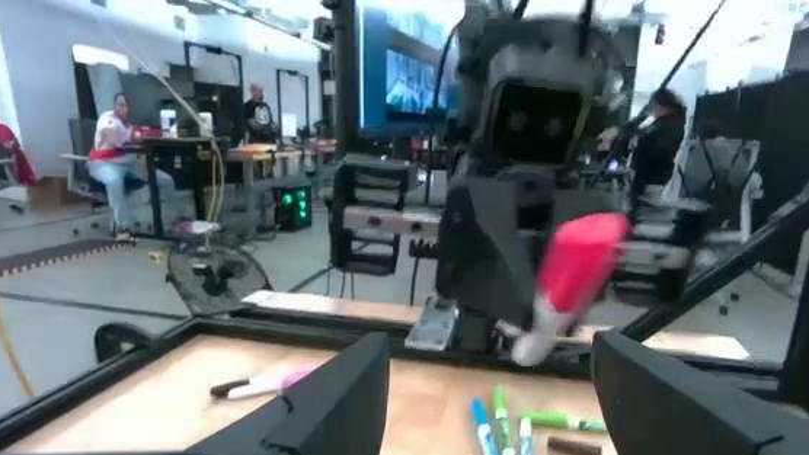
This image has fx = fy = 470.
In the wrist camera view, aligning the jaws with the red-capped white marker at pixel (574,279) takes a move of 2.7 centimeters to the right and 0.6 centimeters up.
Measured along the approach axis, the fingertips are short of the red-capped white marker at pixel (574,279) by 2.9 centimeters.
